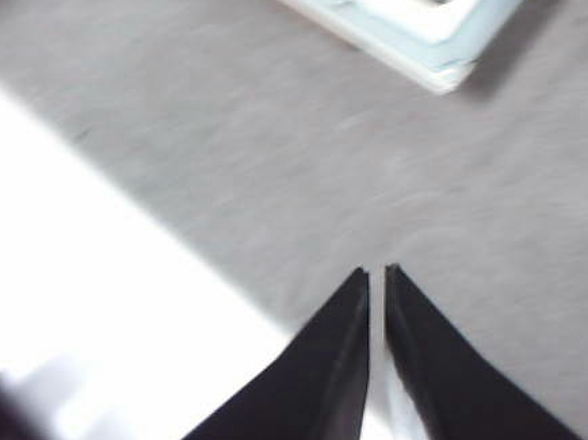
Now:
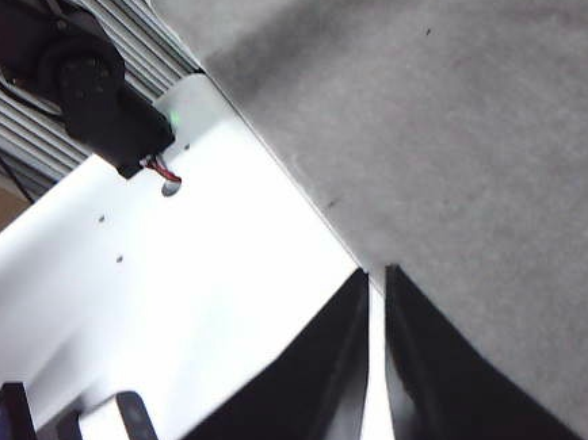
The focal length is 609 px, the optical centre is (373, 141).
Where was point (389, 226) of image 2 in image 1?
[148, 148]
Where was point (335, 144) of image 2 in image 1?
[78, 70]
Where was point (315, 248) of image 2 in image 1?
[67, 183]
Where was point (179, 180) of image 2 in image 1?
out of view
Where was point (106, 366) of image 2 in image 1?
out of view
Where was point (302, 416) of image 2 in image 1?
on the gripper
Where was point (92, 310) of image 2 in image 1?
out of view
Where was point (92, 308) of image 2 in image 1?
out of view
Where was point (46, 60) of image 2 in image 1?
out of view
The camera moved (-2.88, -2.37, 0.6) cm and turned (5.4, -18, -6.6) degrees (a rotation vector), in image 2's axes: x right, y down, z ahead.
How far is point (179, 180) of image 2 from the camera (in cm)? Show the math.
Match in image 1: out of view, so can't triangulate
Depth by eye ≈ 50.5 cm
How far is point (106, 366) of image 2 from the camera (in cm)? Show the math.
Match in image 1: out of view, so can't triangulate
Depth by eye ≈ 44.5 cm
